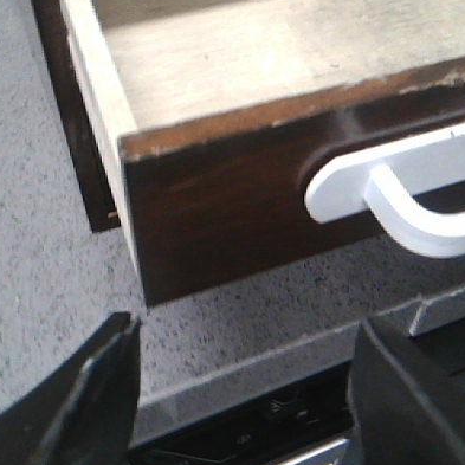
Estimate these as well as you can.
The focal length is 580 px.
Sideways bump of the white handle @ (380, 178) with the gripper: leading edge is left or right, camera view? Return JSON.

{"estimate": "right"}

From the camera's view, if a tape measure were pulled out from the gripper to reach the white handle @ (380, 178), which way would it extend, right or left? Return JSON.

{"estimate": "right"}

